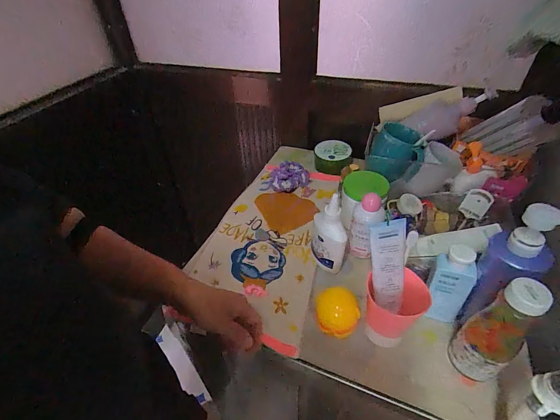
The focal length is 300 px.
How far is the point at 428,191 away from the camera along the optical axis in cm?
64.7

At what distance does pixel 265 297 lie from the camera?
556 mm

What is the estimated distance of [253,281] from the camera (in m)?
0.584

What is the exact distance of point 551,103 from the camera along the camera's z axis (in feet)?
1.687

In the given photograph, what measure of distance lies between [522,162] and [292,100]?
0.588 m

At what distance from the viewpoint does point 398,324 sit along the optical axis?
42.3 centimetres

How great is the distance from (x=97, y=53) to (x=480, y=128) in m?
0.868

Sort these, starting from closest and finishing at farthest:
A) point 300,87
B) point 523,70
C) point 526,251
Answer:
point 526,251
point 523,70
point 300,87

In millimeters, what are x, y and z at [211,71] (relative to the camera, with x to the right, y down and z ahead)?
(-212, -428, 934)

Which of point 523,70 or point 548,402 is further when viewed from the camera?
point 523,70

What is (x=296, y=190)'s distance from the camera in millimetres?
792

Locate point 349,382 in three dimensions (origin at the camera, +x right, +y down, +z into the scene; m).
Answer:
(0.102, 0.252, 0.442)

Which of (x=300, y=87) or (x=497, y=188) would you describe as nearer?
(x=497, y=188)

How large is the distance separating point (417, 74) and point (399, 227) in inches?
26.76

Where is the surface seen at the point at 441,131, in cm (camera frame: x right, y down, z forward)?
(36.6, -17.8, 68.5)

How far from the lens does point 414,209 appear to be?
0.632 m

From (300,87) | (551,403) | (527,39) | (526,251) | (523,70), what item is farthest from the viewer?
(300,87)

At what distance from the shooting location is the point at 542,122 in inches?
21.00

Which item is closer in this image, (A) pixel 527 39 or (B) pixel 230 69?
(A) pixel 527 39

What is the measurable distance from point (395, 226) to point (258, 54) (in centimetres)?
55.7

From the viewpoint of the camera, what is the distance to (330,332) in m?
0.480

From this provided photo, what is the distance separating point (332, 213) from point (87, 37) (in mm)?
651

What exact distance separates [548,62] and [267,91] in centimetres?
64.1
